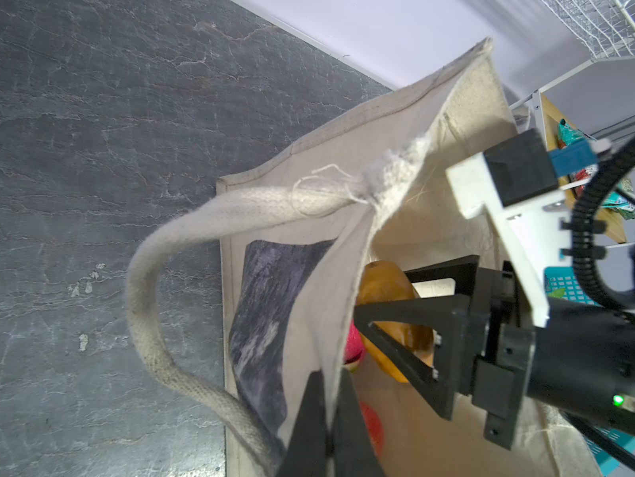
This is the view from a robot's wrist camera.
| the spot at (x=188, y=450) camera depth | 0.28 meters |
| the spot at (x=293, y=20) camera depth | 0.47 meters |
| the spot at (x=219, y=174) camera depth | 0.35 meters |
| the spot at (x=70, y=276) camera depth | 0.27 meters |
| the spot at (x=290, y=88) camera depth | 0.44 meters |
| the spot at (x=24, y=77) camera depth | 0.28 meters |
